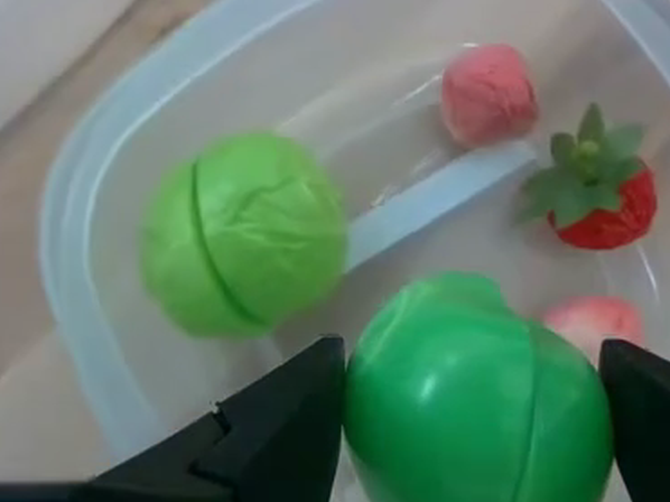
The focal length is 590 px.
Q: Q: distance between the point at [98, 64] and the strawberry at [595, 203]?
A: I get 5.8 inches.
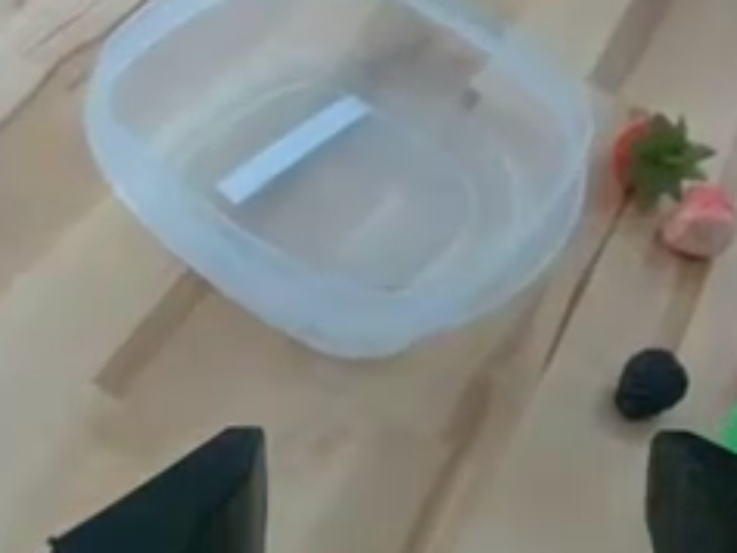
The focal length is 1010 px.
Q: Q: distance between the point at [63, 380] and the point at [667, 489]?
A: I get 10.3 inches.
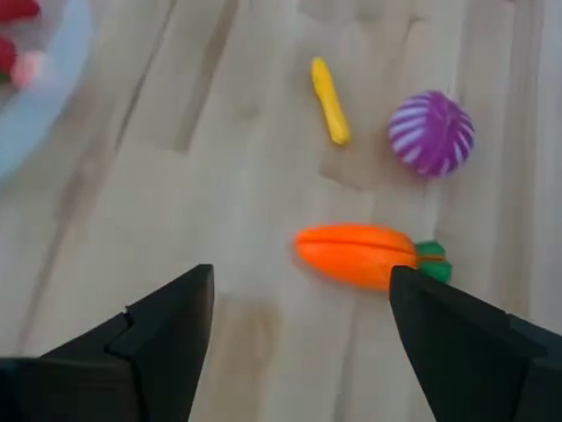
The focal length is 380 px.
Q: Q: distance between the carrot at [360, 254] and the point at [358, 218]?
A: I get 1.8 inches.
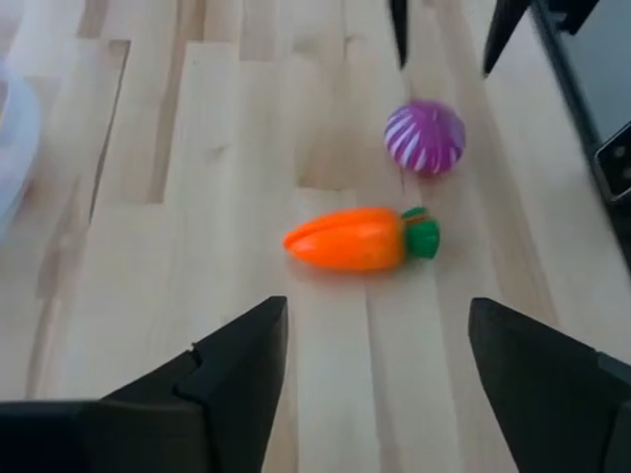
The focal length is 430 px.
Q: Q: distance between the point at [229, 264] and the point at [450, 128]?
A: I get 6.7 inches.
